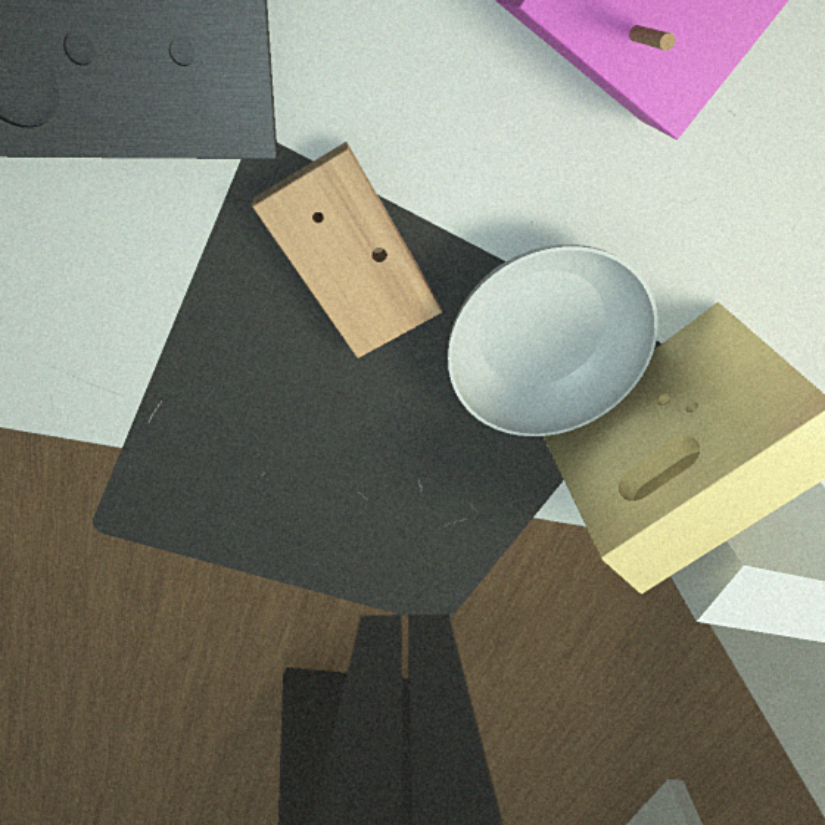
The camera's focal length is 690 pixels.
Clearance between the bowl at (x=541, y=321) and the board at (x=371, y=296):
0.010 metres
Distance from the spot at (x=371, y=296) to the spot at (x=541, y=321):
0.109 metres
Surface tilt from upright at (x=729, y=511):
90°
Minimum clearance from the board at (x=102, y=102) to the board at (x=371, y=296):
0.013 metres
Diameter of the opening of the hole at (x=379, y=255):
0.009 metres
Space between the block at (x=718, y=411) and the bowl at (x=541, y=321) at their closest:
0.007 metres
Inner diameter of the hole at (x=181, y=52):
0.012 metres
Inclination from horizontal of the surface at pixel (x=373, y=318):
0°
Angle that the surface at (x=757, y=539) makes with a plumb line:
0°
